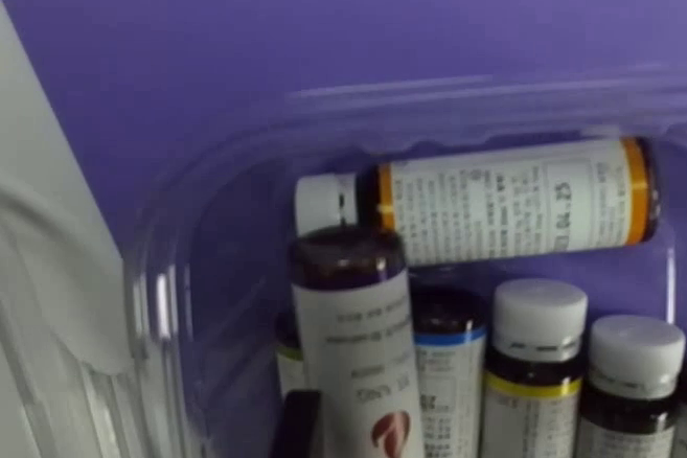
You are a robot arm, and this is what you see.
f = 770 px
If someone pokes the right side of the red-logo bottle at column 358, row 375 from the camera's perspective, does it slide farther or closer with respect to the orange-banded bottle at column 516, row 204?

Farther.

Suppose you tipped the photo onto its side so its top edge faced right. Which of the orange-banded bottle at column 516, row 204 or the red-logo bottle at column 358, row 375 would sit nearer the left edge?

The red-logo bottle.

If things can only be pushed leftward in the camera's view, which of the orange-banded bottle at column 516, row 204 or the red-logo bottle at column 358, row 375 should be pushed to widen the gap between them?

The red-logo bottle.

